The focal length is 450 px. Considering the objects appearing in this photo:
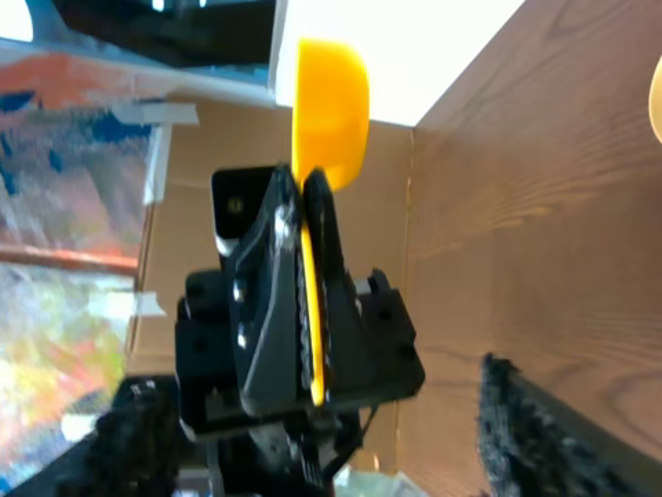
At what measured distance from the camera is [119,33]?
3.092 ft

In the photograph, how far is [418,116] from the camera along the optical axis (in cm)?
107.1

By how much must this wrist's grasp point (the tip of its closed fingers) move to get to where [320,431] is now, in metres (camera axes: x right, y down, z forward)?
(0.000, 0.052, 0.117)

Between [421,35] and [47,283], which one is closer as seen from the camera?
[421,35]

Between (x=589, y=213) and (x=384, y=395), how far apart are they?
0.44 m

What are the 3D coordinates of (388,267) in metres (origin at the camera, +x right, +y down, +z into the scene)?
(0.132, 0.043, 1.052)

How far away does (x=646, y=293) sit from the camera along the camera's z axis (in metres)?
0.43

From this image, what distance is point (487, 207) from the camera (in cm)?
72.9

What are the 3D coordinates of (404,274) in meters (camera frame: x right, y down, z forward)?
(0.171, 0.059, 1.058)

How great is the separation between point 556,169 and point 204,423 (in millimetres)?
547

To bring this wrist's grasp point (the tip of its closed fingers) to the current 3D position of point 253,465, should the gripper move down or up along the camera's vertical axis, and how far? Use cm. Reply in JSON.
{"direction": "down", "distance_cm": 8.4}

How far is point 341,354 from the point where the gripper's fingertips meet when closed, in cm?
6.0

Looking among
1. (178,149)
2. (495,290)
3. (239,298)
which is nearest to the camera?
(239,298)

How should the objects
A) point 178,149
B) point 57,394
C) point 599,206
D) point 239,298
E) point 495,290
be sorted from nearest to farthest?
point 239,298 → point 599,206 → point 495,290 → point 57,394 → point 178,149

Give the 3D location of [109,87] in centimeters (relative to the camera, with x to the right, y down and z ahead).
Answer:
(-49.6, -36.0, 97.4)

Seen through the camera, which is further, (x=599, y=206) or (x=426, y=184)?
(x=426, y=184)

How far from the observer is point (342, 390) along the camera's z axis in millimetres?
162

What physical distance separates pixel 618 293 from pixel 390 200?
0.66 metres

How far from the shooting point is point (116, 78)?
0.98 m

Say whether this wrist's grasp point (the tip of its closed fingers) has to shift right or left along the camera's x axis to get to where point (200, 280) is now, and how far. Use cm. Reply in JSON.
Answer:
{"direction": "left", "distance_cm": 5.3}

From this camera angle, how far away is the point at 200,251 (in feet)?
3.16

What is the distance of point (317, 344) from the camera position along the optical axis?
145 millimetres

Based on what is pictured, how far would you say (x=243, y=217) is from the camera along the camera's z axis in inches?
8.99

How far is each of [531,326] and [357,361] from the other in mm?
499

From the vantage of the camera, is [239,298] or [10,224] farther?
[10,224]

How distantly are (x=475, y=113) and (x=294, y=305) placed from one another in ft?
2.48

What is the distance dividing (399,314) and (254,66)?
942mm
